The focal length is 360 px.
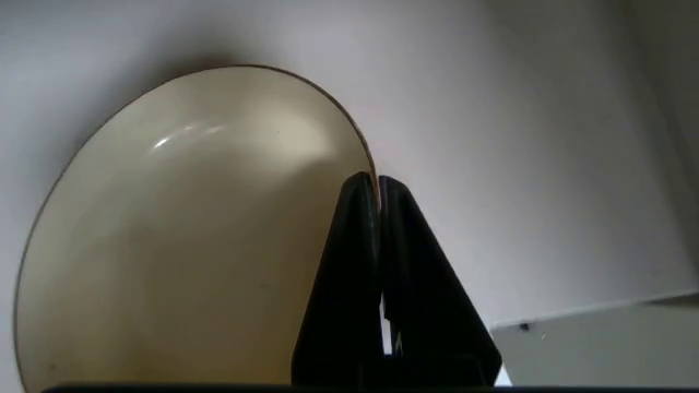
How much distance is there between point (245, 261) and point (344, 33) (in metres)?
0.119

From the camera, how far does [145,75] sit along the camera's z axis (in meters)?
0.177

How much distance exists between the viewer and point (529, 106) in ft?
0.527

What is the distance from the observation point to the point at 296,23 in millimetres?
179

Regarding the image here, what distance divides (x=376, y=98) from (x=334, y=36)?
0.040 meters

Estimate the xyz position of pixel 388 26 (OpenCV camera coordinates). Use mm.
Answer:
(20, -84, 176)

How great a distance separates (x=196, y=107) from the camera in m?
0.152

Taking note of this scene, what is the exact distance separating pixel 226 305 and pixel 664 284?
17.4cm

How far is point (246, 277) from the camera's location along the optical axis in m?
0.147

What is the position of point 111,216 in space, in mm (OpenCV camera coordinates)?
(-102, 9, 151)

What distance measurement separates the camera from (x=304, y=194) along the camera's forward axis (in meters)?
0.149

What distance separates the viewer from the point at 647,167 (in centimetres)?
14.9

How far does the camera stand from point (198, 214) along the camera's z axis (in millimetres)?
153

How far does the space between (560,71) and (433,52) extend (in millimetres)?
59

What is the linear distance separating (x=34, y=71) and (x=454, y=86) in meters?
0.210

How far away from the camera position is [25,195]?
0.540 ft

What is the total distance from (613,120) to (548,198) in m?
0.048

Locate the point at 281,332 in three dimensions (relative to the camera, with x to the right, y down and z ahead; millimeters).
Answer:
(-27, 54, 140)
